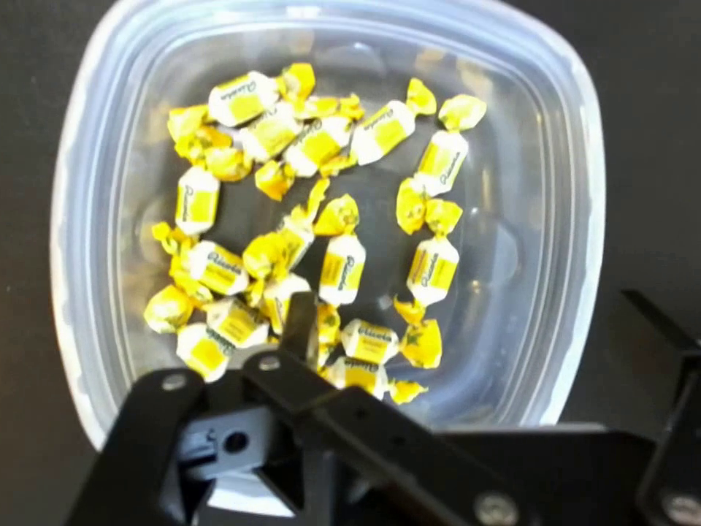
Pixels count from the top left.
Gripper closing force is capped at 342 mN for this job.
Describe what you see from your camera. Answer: A clear plastic container with rounded corners sits on a dark surface, with many candies in yellow and white wrappers inside it. Black gripper parts reach in from the bottom of the view and cover part of the container.
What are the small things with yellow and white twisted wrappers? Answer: Wrapped candies
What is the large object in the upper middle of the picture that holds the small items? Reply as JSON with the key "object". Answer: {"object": "clear plastic container"}
Distance between the candies @ (341,269) and the spot at pixel (94,158) please
Give it in cm. Answer: 9.7 cm
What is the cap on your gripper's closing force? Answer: 342 mN
For this image, determine the depth of the candies @ (341,269). Give it in cm. Answer: 20.7 cm
